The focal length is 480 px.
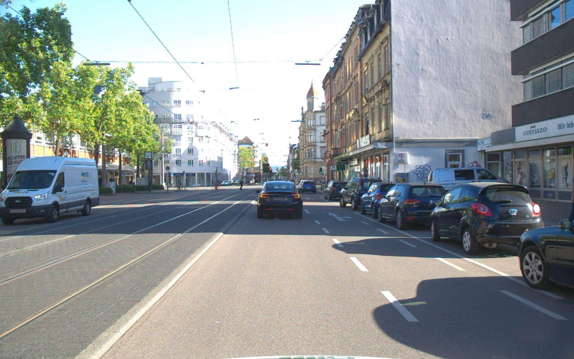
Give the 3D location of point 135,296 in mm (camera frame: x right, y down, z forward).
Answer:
(-2114, 1549, 6521)

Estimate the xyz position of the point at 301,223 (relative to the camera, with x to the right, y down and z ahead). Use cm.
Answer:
(36, 161, 1758)

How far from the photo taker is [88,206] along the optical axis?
77.3 feet

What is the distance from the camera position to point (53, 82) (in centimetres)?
4588

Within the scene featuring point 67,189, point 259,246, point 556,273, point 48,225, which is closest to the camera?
point 556,273

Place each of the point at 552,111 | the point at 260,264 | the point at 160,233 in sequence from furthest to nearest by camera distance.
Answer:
the point at 552,111 > the point at 160,233 > the point at 260,264

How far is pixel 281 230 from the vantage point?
1502 centimetres

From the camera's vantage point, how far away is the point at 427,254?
10779 millimetres

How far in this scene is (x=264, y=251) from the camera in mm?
10882

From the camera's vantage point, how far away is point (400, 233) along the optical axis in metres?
14.6

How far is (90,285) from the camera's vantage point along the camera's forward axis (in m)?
7.48

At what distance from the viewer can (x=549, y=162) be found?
26564mm

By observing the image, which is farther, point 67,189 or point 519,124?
point 519,124

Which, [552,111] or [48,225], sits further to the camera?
[552,111]

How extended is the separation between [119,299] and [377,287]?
378cm

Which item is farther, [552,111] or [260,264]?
[552,111]

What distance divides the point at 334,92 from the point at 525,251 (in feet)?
211

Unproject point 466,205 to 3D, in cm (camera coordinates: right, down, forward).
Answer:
(390, 61, 1076)

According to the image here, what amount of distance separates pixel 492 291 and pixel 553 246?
3.59 ft

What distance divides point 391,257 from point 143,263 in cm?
504

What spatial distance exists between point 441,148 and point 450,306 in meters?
29.9

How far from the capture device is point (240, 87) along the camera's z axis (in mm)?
23107

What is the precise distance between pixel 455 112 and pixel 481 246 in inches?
1061
